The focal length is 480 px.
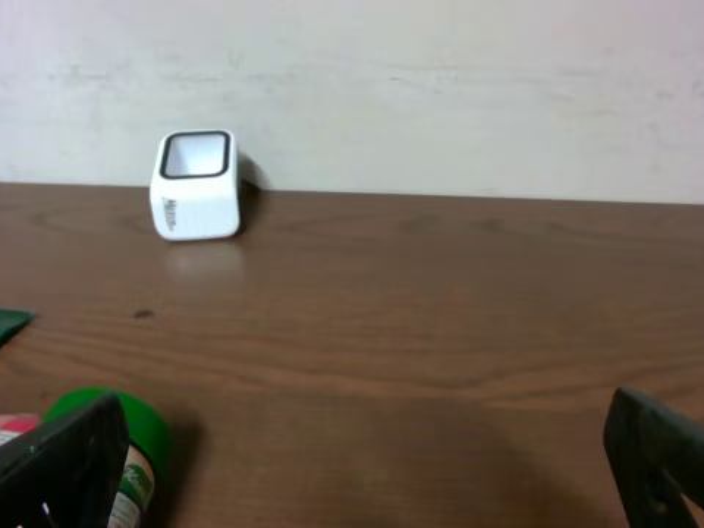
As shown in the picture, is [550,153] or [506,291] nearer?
[506,291]

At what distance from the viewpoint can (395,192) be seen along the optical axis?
612 millimetres

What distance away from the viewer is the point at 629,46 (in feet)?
1.619

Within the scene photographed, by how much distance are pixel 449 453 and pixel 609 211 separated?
0.415 meters

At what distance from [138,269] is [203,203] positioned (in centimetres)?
9.0

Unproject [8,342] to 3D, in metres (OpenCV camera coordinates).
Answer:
(-0.269, 0.061, 0.374)

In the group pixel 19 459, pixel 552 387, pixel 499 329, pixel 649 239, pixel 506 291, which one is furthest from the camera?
pixel 649 239

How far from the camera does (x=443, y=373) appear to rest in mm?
339

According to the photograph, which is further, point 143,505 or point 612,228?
point 612,228

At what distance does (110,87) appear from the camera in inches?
22.92

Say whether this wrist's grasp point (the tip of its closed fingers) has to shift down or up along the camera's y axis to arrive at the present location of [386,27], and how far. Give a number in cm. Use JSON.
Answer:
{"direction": "up", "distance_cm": 29.1}

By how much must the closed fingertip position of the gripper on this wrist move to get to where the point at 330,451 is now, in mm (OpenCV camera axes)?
(-14, 77, 190)

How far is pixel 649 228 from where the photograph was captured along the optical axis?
20.75 inches

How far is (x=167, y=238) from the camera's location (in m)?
0.504

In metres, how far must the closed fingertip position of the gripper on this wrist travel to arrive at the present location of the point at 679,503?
0.058

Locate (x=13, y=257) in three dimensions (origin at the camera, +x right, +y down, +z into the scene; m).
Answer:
(-0.346, -0.007, 0.488)

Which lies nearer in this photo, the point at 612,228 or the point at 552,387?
the point at 552,387

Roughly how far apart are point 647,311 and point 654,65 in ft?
0.932

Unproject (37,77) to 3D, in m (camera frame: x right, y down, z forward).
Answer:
(-0.388, -0.231, 0.586)

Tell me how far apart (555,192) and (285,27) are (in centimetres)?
37.5

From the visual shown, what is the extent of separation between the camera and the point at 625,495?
0.291 feet

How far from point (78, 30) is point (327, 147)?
317 millimetres

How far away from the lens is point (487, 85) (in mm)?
531

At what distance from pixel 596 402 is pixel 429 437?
0.118 m

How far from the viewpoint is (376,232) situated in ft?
1.725

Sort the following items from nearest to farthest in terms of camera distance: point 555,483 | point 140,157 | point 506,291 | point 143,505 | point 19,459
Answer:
point 19,459 < point 143,505 < point 555,483 < point 506,291 < point 140,157

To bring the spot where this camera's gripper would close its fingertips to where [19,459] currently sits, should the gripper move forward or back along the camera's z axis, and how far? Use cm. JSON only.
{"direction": "back", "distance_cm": 2.4}
